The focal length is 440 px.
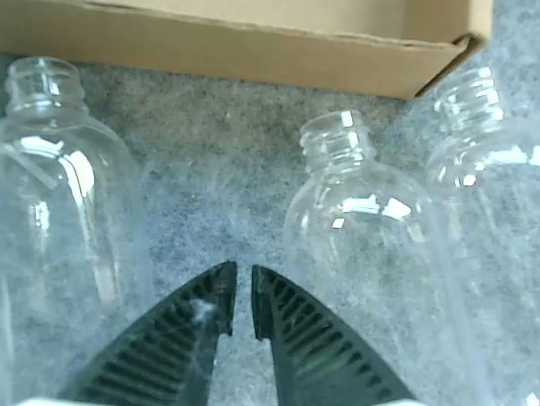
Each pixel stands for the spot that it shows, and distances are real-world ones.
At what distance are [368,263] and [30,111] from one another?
110 millimetres

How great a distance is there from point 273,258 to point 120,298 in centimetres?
4.7

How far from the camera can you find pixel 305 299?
0.110 m

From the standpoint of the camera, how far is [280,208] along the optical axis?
0.463 feet

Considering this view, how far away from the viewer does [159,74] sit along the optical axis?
14.5 cm

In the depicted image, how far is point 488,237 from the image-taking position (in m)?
0.143

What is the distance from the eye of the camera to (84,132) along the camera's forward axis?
14.1cm

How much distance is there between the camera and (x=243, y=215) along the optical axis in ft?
0.460

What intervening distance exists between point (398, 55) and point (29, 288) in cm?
12.4

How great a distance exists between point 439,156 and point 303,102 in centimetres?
4.8

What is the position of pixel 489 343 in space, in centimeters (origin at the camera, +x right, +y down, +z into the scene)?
(6.8, 4.3, 13.8)

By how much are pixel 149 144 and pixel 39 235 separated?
43 millimetres

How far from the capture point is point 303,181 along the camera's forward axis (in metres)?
0.143

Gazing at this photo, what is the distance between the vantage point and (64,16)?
0.112 metres

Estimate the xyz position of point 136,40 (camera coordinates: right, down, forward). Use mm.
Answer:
(-36, -45, 122)

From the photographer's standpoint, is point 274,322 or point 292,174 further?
point 292,174

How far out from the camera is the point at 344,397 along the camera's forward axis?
0.267 feet

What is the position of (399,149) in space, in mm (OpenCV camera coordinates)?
(42, -18, 145)

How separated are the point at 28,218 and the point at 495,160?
148 mm

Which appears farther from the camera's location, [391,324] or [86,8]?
[391,324]

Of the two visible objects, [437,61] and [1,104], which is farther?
[1,104]
